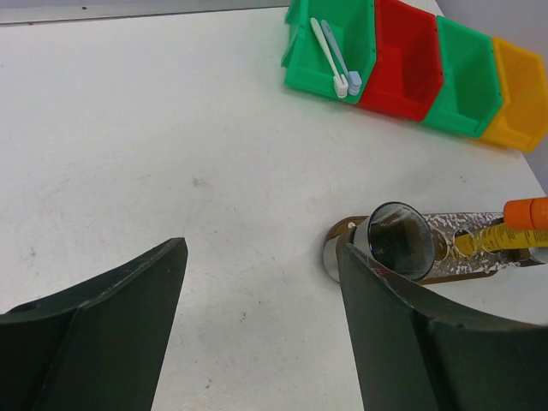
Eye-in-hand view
> Need depth of the green bin at (364, 43) from the camera. (in cm) No need to be exact. Leave out the unit.
50
> Need depth of the spot at (281, 363) from the camera. (in cm) No need to be exact. Leave out the unit.
40
> Need depth of the spot at (140, 122) from the camera. (in cm) No need to be exact. Leave out the unit.
43
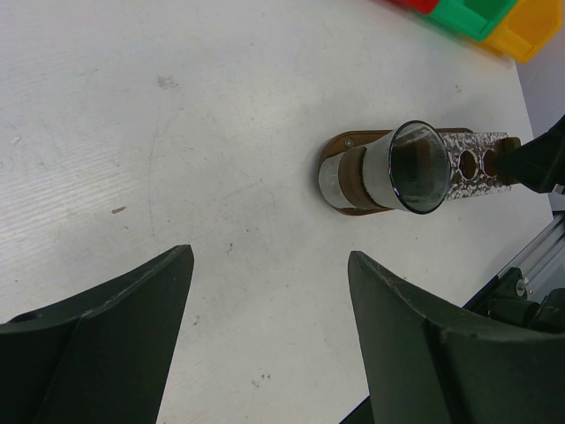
> Need depth of the cup at (415, 168) from the camera. (in cm) No need to be exact. Leave out the unit.
35
> Need depth of the spot at (26, 161) from the camera. (in cm) No need to be exact. Leave out the unit.
28
> Need depth of the spot at (502, 283) from the camera. (in cm) No need to be exact. Leave out the unit.
59
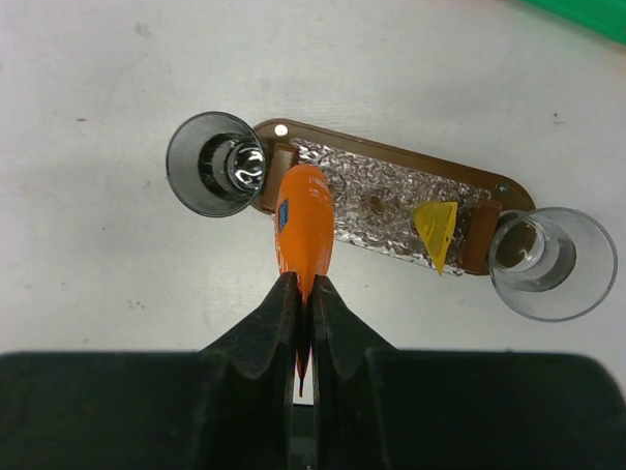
> Need depth of the yellow tube at (436, 233) from the camera. (in cm) No need to be exact. Leave out the unit.
27
> Need depth of the spot at (579, 95) from the camera. (in cm) No need to be exact. Leave out the unit.
39
> Need depth of the tray at (381, 186) from the camera. (in cm) No need to be exact. Leave out the unit.
34
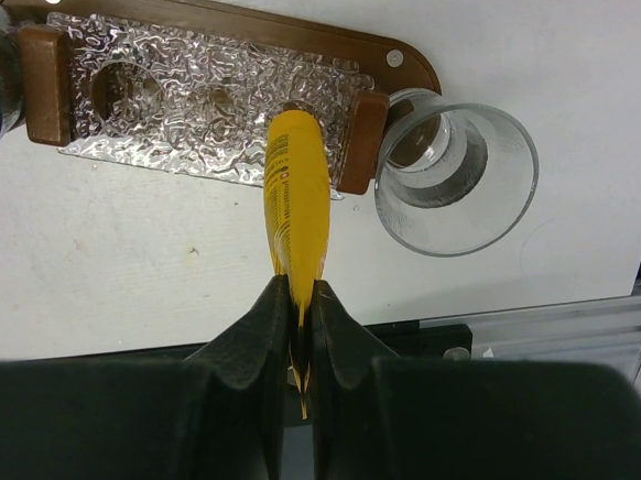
> Need depth of the tray at (221, 13) from the camera. (in cm) No need to be exact. Leave out the unit.
27
> Need depth of the spot at (406, 77) from the camera. (in cm) No need to be exact. Leave out the unit.
30
> Need depth of the spot at (69, 442) from the camera. (in cm) No need to be exact. Leave out the unit.
3
